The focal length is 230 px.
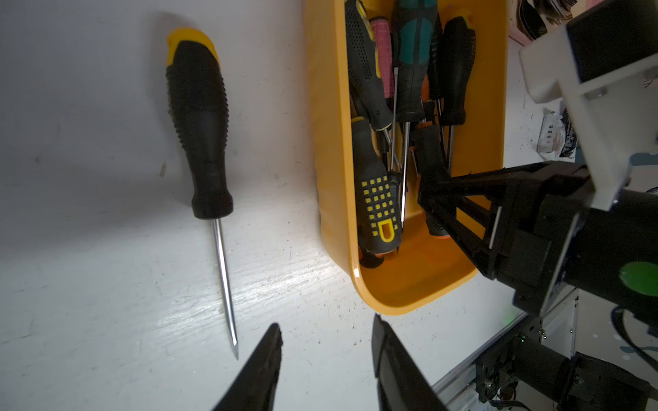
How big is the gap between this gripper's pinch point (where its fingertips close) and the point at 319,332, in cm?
12.4

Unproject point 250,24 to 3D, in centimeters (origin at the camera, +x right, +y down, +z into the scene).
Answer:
(-5.1, -10.9, 15.1)

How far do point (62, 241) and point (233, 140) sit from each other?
3.94 inches

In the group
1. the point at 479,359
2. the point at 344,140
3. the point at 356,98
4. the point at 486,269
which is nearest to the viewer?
the point at 344,140

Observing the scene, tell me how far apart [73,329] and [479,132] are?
1.012ft

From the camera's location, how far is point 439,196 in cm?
18.9

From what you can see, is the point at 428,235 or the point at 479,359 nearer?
the point at 428,235

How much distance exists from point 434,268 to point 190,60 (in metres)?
0.218

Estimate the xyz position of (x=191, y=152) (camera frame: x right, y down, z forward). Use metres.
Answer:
(-0.075, -0.025, 0.126)

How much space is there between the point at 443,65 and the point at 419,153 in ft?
0.240

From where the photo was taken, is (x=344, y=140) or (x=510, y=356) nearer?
(x=344, y=140)

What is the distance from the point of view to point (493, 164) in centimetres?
19.9

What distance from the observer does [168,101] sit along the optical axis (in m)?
0.122

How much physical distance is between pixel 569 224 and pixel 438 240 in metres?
0.114

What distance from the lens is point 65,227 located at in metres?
0.119

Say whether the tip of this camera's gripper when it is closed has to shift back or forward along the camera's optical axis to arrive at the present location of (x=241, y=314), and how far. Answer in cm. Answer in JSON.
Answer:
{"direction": "forward", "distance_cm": 7.4}

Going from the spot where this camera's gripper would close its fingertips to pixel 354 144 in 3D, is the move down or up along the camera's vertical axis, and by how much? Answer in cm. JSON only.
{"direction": "up", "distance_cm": 8.9}

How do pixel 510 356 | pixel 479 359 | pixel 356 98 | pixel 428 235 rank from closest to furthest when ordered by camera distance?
pixel 356 98, pixel 428 235, pixel 479 359, pixel 510 356

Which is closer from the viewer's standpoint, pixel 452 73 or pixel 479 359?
pixel 452 73

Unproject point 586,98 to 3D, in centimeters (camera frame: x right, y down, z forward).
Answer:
(11.3, -4.2, 10.0)

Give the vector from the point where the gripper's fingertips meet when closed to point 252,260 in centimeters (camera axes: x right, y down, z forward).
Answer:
(-5.5, -1.0, 7.4)

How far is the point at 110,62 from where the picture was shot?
0.121m

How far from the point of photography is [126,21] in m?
0.123

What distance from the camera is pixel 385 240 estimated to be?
0.162 m

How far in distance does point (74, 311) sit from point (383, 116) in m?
0.219

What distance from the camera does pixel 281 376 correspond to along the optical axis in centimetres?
19.1

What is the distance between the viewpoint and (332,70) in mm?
123
